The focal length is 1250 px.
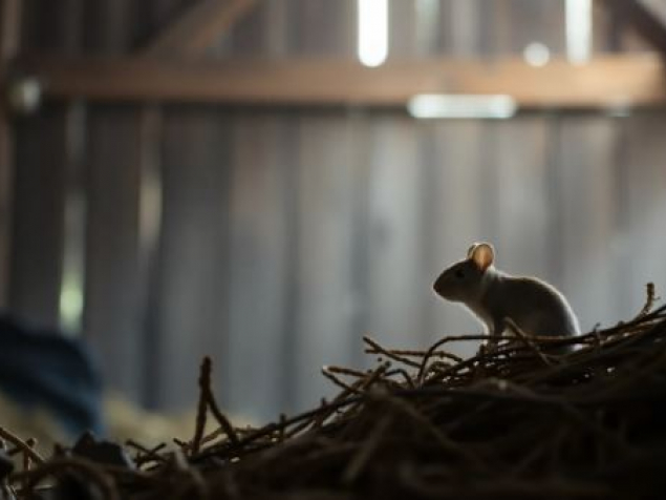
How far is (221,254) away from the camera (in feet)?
13.6

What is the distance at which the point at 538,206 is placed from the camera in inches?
160

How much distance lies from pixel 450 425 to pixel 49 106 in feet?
11.7

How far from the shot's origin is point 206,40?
414cm

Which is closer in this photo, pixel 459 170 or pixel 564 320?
pixel 564 320

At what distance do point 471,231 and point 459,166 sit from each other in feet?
0.71

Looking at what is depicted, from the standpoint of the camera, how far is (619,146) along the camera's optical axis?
4.06 meters

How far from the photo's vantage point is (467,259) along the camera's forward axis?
1390 millimetres

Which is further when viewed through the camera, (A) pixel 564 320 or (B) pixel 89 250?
(B) pixel 89 250

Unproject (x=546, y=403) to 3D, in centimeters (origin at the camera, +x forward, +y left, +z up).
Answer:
(73, -13, -9)

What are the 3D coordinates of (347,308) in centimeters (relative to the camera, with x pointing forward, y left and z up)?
(411, -5, -19)

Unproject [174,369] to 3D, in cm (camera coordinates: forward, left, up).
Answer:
(415, 52, -39)

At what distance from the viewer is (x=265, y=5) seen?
13.8ft

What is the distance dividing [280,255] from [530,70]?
1.00 m

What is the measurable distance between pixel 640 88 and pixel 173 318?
5.50 feet

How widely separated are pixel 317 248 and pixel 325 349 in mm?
331

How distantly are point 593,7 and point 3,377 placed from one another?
2178 mm

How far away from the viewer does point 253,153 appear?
13.6 feet

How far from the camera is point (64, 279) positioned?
13.8 ft

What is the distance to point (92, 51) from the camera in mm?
4232
